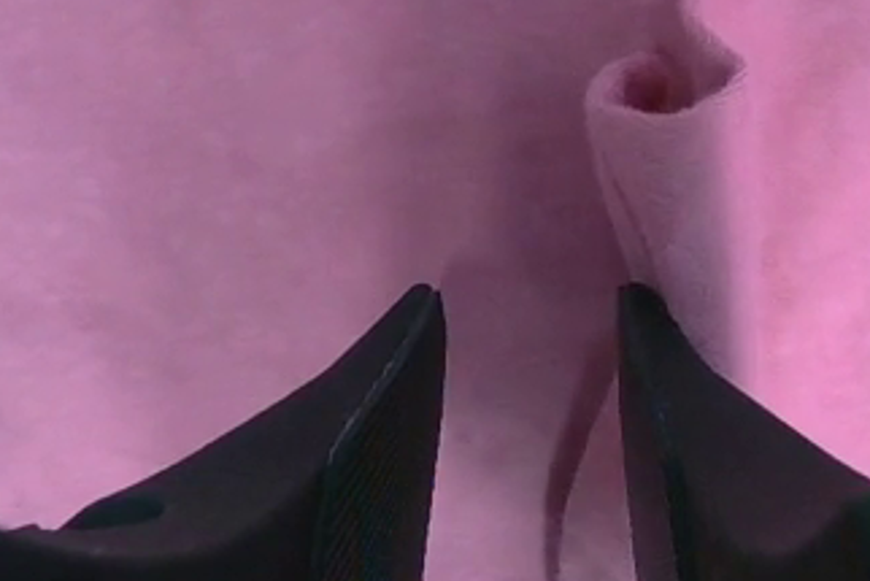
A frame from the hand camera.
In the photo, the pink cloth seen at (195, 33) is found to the left of the gripper.
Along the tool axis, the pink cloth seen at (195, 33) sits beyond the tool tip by 0.029 metres.
